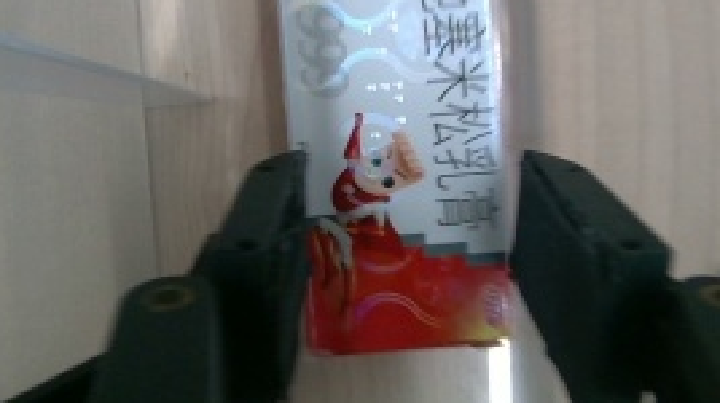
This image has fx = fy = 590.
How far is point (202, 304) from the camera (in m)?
0.068
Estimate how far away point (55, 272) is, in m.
0.135
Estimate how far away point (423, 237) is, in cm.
10.9
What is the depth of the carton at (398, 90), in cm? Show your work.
Real size ≈ 3.9 cm
Edge pixels: (285, 99), (497, 84)
Size in pixels = √((497 − 285)² + (99 − 84)²) = 213 px
Distance = focal length × real size / size in pixels = 590 × 3.9 / 213 = 10.8 cm
